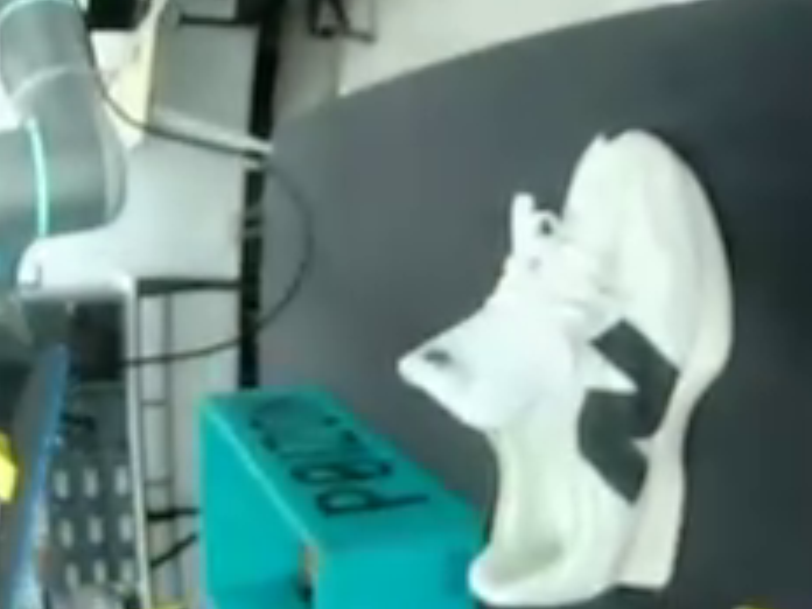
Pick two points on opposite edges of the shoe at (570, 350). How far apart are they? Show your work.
Physical size ~ 22.6 cm
Edges: (542, 210), (616, 581)
Size in the image = sqrt((616 - 542)**2 + (581 - 210)**2) = 378 px
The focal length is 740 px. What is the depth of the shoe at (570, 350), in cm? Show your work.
Distance = focal length * physical size / size in the image = 740 * 22.6 / 378 = 44.2 cm
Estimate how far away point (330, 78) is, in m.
2.70
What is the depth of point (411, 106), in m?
0.71
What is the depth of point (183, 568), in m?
3.34
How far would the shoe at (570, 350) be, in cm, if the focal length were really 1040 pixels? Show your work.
Distance = focal length * physical size / size in the image = 1040 * 22.6 / 378 = 62.2 cm
